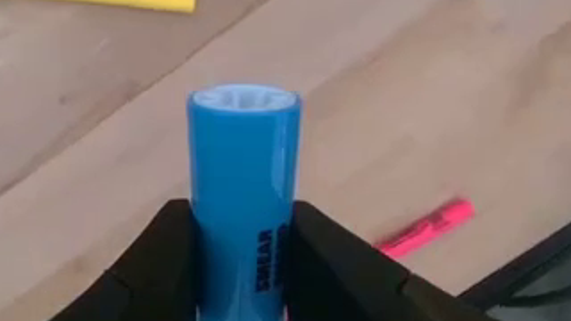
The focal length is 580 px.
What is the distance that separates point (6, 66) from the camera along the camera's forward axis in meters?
0.224

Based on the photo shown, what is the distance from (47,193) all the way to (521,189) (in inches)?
9.46

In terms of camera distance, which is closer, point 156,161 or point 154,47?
point 154,47

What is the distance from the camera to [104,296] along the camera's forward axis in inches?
2.63

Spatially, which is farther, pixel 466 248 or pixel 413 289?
pixel 466 248

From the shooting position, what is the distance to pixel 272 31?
0.825 feet

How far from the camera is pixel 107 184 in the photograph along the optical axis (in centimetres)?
25.9

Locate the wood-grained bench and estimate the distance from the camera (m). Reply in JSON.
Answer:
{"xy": [152, 74], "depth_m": 0.243}

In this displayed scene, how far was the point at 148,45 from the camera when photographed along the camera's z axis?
23.8 cm

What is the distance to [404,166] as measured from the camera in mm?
299

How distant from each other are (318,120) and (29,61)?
13.2cm

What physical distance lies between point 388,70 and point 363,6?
33 mm

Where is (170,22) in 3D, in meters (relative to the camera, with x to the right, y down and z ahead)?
(-0.049, -0.058, 0.237)

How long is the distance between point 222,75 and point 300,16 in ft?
0.139

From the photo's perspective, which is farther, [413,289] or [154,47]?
[154,47]

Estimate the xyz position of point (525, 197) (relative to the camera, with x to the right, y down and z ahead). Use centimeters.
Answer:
(12.3, 1.8, 32.7)

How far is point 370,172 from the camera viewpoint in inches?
11.64

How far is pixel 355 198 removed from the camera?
0.301 m
